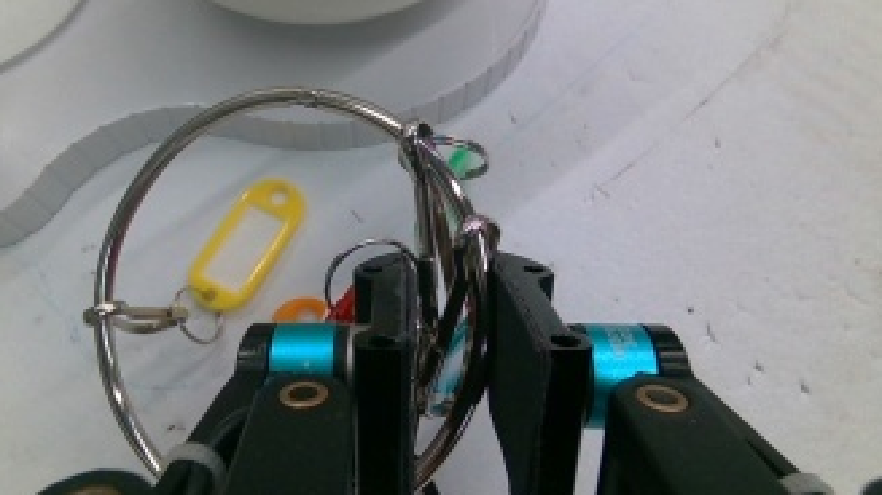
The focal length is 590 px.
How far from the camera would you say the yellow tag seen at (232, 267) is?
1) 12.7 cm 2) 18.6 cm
2) 18.6 cm
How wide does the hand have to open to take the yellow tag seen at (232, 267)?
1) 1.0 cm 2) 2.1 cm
2) 2.1 cm
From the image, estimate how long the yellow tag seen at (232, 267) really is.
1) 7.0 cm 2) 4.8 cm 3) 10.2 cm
2) 4.8 cm
